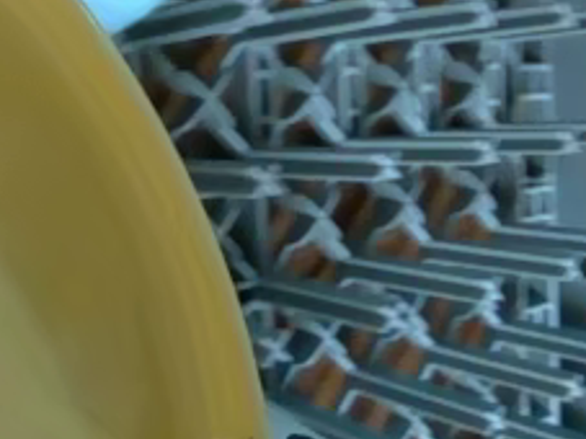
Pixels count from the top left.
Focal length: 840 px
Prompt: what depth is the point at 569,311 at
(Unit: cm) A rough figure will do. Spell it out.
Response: forty-eight centimetres

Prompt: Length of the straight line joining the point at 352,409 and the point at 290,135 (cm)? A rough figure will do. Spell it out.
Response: thirteen centimetres

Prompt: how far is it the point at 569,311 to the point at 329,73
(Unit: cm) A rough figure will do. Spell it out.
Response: twenty-one centimetres

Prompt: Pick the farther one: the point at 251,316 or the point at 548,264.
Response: the point at 548,264

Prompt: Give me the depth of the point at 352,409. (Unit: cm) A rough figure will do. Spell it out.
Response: forty centimetres

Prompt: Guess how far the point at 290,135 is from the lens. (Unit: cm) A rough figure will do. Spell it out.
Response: thirty-seven centimetres

